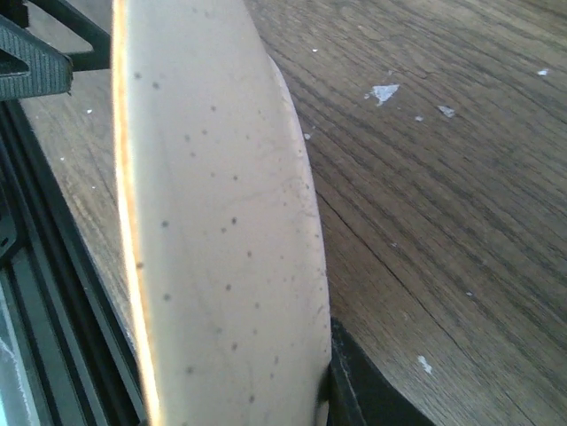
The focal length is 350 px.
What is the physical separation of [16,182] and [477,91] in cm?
42.5

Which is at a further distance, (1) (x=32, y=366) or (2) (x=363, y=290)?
(1) (x=32, y=366)

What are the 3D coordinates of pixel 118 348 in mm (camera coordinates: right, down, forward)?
(-125, 104, 263)

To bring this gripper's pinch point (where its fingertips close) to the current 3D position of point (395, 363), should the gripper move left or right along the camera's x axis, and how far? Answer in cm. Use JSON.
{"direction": "right", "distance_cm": 6.1}

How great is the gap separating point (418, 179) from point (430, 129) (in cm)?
3.4

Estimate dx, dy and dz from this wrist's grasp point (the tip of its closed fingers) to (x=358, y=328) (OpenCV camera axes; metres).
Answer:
(0.043, 0.033, 0.106)

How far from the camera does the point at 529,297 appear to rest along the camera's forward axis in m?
0.173

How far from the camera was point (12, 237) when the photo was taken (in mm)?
328

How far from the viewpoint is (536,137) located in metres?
0.190

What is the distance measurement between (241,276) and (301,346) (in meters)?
0.024

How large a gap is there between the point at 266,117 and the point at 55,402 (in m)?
0.309

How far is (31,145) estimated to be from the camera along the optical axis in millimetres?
374

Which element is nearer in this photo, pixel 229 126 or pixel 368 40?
pixel 229 126

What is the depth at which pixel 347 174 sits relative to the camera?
22.7cm

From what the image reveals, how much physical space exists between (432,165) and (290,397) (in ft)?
0.585

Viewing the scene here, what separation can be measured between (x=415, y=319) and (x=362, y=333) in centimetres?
3.0

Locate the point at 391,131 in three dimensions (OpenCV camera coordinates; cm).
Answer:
(7.1, -5.2, 22.2)

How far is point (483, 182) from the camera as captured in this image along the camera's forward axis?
19.4 cm

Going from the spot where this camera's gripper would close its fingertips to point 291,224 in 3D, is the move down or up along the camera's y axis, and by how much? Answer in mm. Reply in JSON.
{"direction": "up", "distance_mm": 32}

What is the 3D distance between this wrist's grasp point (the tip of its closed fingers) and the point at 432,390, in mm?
128

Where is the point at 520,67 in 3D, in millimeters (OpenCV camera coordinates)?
(141, -86, 202)

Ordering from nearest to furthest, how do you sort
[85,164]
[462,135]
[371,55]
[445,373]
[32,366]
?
[445,373], [462,135], [371,55], [32,366], [85,164]

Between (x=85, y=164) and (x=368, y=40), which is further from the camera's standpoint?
(x=85, y=164)

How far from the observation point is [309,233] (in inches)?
3.43

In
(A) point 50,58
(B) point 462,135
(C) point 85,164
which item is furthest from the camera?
(C) point 85,164

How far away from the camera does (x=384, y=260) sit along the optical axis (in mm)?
204

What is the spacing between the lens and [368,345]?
0.643 feet
